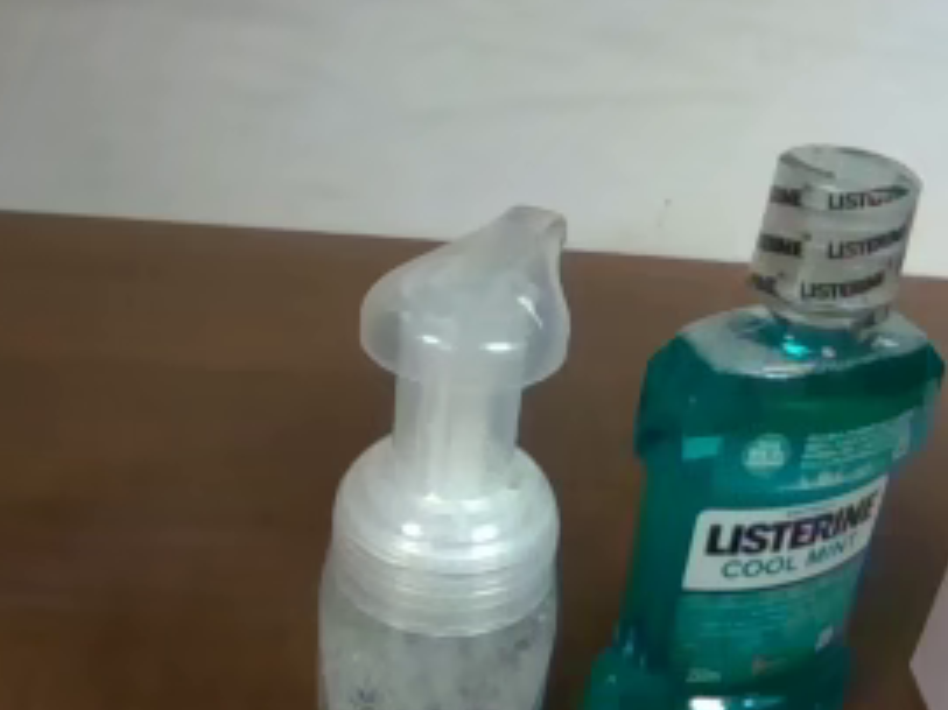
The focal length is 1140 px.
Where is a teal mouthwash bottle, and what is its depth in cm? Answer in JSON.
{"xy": [792, 382], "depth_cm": 24.7}
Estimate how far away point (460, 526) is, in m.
0.19
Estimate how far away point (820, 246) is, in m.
0.24
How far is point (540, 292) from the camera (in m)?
0.19
